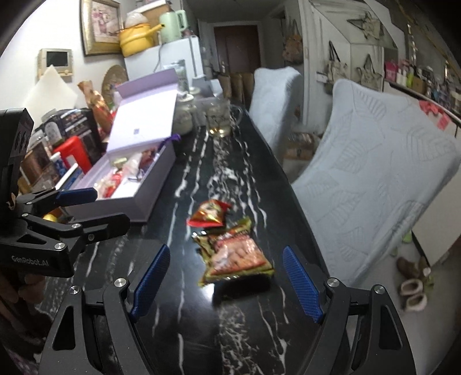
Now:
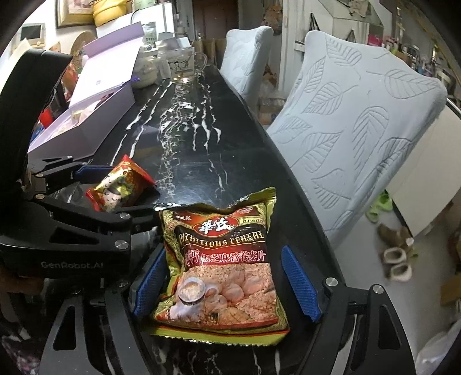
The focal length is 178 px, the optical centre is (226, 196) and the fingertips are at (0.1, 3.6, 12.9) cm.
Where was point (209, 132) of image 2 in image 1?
[256, 214]
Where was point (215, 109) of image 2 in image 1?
[257, 181]
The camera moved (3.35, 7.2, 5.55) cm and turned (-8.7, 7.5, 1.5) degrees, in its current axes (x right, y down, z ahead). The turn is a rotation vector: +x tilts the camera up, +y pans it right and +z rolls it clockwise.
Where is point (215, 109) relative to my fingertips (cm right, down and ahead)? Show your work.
In image 1: (257, 181)
Lens distortion: too large to triangulate
Estimated depth: about 28.2 cm
Right of the camera: about -1.9 cm
Down from the camera: about -15.2 cm
From the fingertips = (right, down, depth) - fingertips = (-1.9, -15.2, 28.2) - (0.1, 3.6, 12.9) = (-2.0, -18.8, 15.3) cm
Between the fingers? no
